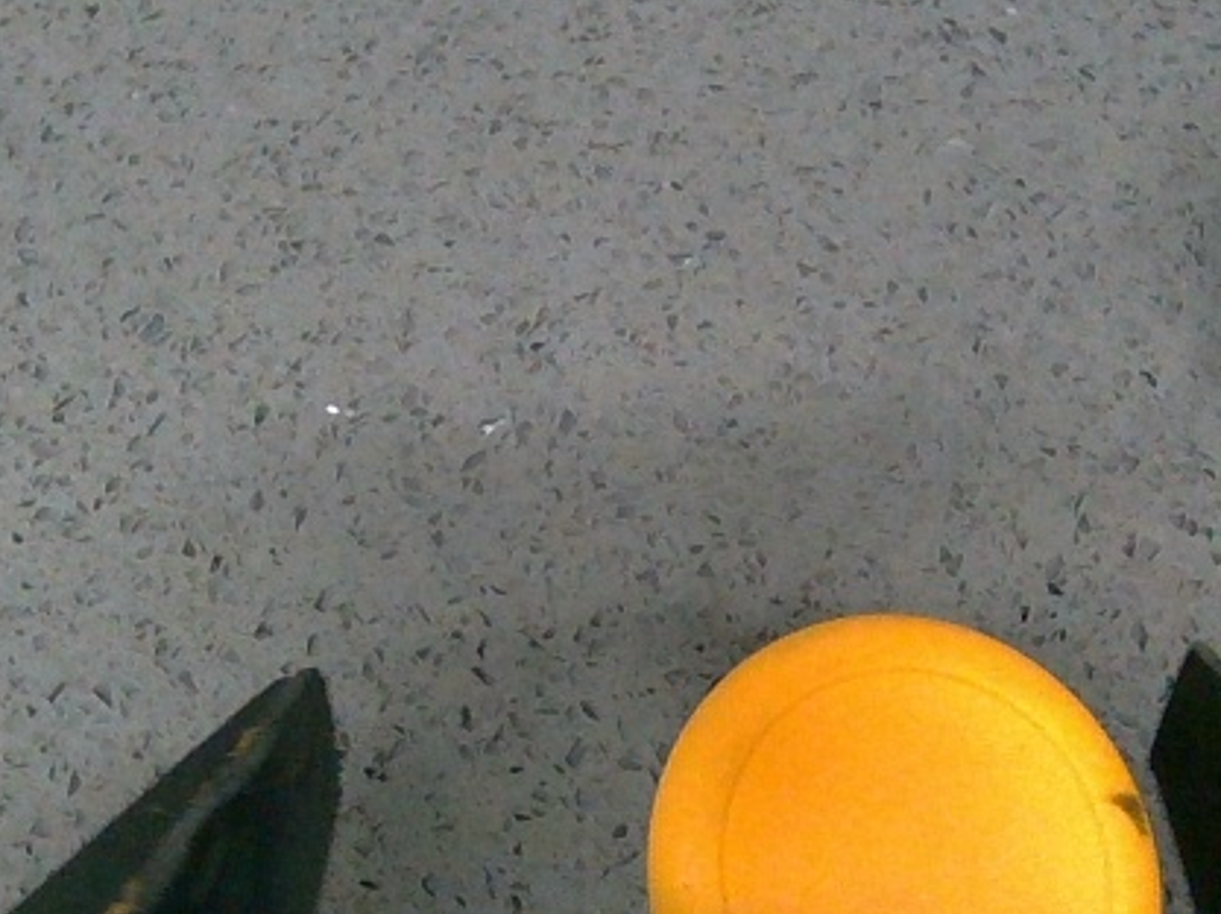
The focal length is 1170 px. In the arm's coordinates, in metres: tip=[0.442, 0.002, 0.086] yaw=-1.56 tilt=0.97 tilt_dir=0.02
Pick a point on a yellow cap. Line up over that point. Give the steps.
Yellow cap: at (906, 897)
Going straight down, the gripper lands at: (740, 665)
Offset right in the picture ~ 0.010 m
Offset up in the picture ~ -0.020 m
Picture right, in the arm's axes = (cos(yaw), sin(yaw)) = (cos(-1.56), sin(-1.56)) = (0.011, -1.000)
Picture up, in the arm's axes = (-sin(yaw), cos(yaw)) = (1.000, 0.011)
Move = offset right * picture right + offset up * picture up = 0.010 * (0.011, -1.000) + (-0.020) * (1.000, 0.011) = (-0.020, -0.010) m
New position = tip + move = (0.442, 0.002) + (-0.020, -0.010) = (0.422, -0.008) m
Distance to move = sqrt((-0.020)**2 + (-0.010)**2) = 0.022 m
Lined up already (within 0.02 m)? 0.022 >= 0.02, so no
